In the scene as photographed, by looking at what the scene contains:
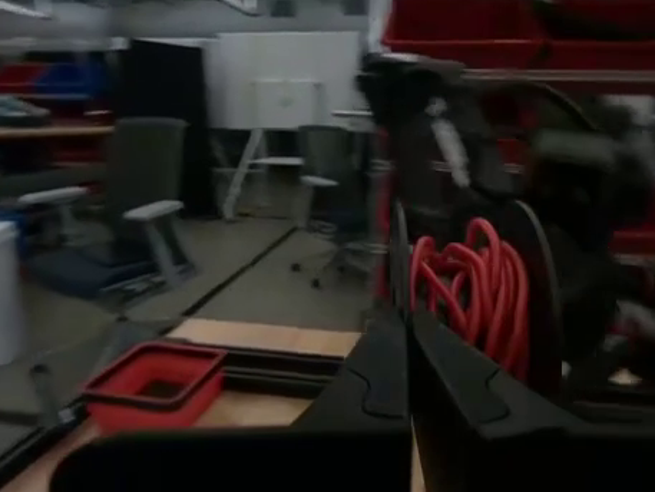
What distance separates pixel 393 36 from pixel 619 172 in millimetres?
1701

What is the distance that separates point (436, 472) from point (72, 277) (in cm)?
199.8

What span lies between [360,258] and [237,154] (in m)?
2.394

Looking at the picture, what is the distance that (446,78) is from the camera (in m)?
0.443

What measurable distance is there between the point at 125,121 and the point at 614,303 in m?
2.258

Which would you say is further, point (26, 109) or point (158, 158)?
point (26, 109)

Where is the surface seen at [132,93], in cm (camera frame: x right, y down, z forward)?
(-158.6, -124.3, 395.6)

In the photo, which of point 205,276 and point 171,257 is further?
point 205,276

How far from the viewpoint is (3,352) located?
2182 millimetres

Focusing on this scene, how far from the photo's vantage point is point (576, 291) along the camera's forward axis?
0.208 m

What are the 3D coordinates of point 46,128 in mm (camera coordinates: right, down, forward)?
(-1919, -806, 3359)

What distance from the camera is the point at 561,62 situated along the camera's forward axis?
145.9cm

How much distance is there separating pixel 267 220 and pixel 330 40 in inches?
71.90

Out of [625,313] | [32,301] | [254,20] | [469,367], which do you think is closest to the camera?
[469,367]

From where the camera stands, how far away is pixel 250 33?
4543mm

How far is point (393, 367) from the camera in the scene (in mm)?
74

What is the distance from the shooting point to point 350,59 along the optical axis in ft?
14.341

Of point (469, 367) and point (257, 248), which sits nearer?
point (469, 367)

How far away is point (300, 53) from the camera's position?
446.2 centimetres

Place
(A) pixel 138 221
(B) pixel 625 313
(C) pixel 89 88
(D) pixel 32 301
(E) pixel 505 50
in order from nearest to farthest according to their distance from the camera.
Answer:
(B) pixel 625 313
(E) pixel 505 50
(A) pixel 138 221
(D) pixel 32 301
(C) pixel 89 88

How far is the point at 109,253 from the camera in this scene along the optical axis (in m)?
2.076

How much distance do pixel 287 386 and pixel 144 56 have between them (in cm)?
414.7

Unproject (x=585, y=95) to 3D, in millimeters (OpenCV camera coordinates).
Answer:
(881, -515, 1508)
